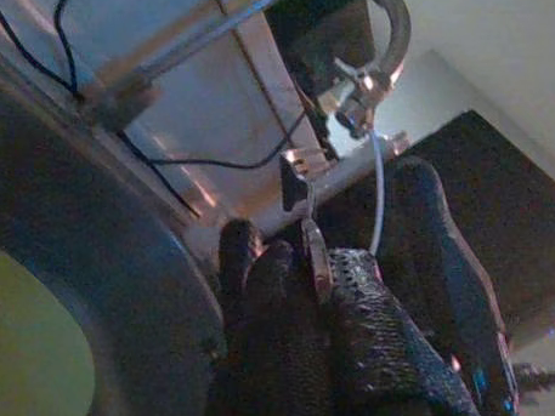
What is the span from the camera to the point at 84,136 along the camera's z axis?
0.512m

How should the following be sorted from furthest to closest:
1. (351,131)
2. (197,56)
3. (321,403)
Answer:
(197,56) > (351,131) > (321,403)

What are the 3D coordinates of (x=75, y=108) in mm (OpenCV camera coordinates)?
(-216, -106, 518)

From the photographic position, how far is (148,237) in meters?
0.609

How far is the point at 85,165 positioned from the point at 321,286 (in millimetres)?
499

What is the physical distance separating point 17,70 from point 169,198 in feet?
0.886

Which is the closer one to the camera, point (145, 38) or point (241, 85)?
point (145, 38)

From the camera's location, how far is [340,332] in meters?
0.069

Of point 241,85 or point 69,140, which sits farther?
point 241,85

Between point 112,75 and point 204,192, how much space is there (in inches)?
10.65

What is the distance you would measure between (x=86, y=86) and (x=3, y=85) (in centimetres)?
12.6

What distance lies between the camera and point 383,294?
0.254 feet

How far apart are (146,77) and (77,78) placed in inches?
3.13

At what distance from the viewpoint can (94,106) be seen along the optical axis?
1.699 feet

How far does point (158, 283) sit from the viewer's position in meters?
0.631

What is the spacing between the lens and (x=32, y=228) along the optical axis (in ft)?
1.751

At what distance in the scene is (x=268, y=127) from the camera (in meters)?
0.759

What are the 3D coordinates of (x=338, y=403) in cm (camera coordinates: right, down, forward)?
(0.8, 2.4, 6.1)

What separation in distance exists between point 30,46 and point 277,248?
493 mm

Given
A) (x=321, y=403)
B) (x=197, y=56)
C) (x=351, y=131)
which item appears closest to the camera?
(x=321, y=403)

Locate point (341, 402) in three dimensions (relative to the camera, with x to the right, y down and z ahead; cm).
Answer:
(0.8, 2.4, 6.0)

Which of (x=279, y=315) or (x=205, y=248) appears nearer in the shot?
(x=279, y=315)

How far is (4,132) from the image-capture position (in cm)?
44.6
